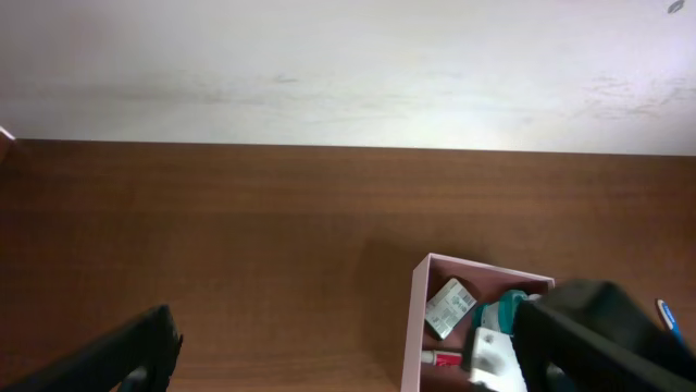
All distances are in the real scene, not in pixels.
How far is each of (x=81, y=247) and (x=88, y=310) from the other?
0.111 metres

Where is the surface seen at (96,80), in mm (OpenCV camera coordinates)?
(-398, -184, 549)

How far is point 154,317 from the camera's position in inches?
3.40

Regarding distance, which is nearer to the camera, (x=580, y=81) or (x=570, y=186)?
(x=580, y=81)

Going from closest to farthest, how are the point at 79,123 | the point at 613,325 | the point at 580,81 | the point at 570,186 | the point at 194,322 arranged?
1. the point at 613,325
2. the point at 194,322
3. the point at 580,81
4. the point at 79,123
5. the point at 570,186

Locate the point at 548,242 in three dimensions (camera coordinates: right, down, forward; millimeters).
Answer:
(373, 85, 659)

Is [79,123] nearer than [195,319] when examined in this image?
No

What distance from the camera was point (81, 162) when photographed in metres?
0.654

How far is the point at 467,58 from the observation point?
53.5cm

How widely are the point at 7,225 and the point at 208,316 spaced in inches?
15.02

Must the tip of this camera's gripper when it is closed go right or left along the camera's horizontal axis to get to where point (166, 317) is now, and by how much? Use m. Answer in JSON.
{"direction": "left", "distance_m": 0.047}

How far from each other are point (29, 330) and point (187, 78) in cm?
44.0

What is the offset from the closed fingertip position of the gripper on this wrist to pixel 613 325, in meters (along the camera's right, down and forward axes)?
(0.178, 0.052, 0.138)

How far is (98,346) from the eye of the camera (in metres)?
0.069

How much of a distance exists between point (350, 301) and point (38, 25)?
22.96 inches

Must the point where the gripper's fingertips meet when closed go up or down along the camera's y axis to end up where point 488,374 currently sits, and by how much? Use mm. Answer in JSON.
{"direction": "down", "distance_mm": 132}

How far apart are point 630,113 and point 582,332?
2.579ft

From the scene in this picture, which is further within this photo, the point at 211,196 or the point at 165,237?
the point at 211,196

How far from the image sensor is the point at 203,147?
0.694 metres

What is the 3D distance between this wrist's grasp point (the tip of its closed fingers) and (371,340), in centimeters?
49.3

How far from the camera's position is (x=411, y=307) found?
1.834 feet

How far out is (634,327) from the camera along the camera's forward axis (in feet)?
0.775

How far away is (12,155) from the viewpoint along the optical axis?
649 millimetres

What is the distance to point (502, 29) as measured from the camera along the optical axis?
0.492 metres

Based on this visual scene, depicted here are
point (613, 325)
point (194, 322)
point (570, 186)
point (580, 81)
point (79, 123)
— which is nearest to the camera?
point (613, 325)

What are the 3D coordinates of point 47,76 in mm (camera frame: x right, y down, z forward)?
(-467, -185, 539)

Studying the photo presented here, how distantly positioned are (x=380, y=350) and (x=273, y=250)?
0.775 feet
